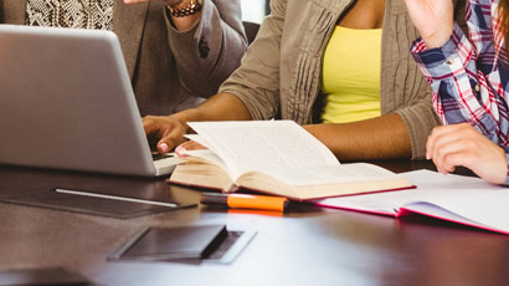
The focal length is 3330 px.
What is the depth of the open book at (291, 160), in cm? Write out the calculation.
Opposite edges: (175, 152), (408, 180)
True span ~ 32.4 cm
Span in pixels = sqrt((408 - 175)**2 + (180 - 152)**2) = 235 px
Depth = focal length * true span / span in pixels = 3330 * 32.4 / 235 = 459.1 cm
